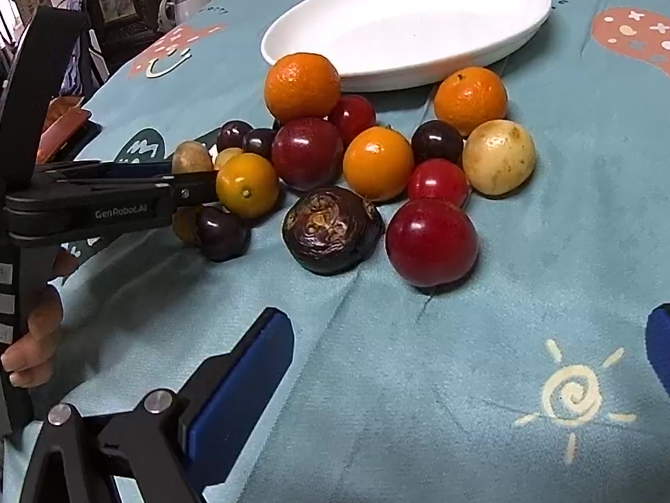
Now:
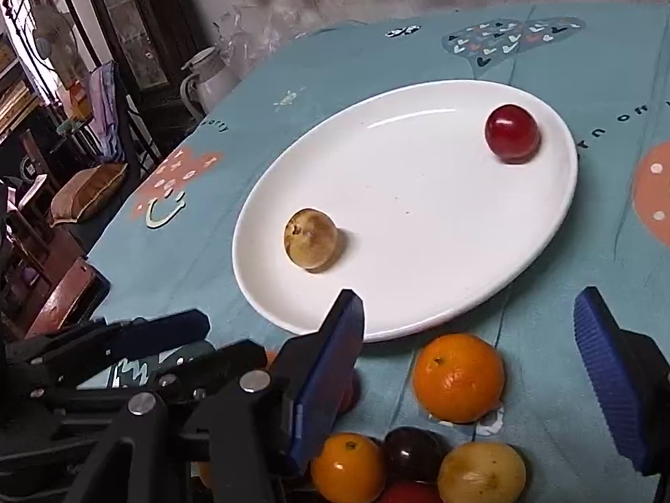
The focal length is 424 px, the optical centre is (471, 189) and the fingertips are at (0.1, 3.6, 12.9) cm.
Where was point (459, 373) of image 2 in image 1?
[478, 84]
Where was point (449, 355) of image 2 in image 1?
[469, 73]
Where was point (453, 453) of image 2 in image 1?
[477, 129]
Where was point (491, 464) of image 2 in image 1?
[512, 127]
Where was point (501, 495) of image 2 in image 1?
[522, 149]
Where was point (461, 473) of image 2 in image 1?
[487, 134]
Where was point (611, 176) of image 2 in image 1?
[574, 21]
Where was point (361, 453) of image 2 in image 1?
[394, 139]
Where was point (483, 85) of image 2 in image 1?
out of view
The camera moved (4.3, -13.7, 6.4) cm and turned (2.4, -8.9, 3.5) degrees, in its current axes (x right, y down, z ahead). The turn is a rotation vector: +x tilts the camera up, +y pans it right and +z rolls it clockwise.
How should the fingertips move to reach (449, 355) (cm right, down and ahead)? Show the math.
Same point in image 1: (469, 73)
Lens distortion: small
With the camera's turn undone = (469, 73) rotated by (-2.4, 8.9, -3.5) degrees = (528, 89)
Disparity in y = 89 - 355 = -266 px
Pixels from centre = 89 - 189 = -100 px
Depth = (focal length * move down - pixels from centre * move ahead) / disparity = (424 * (-13.7) - (-100) * 6.4) / (-266) = (-5808.8 - (-640)) / (-266) = -5168.8 / (-266) = 19.4 cm
Right of the camera: about -1.1 cm
Down from the camera: about 8.1 cm
Offset = (right, down, depth) - fingertips = (-1.1, 8.1, 19.4) - (0.1, 3.6, 12.9) = (-1.2, 4.5, 6.5) cm
Would closing now pinch that exact spot? no
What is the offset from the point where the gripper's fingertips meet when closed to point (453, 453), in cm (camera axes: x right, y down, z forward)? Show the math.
Same point in image 1: (477, 129)
Lens distortion: too large to triangulate
Depth by eye: about 15.5 cm
Right of the camera: about -0.8 cm
Down from the camera: about 11.2 cm
Offset = (right, down, depth) - fingertips = (-0.8, 11.2, 15.5) - (0.1, 3.6, 12.9) = (-0.9, 7.6, 2.6) cm
Would closing now pinch that exact spot? no
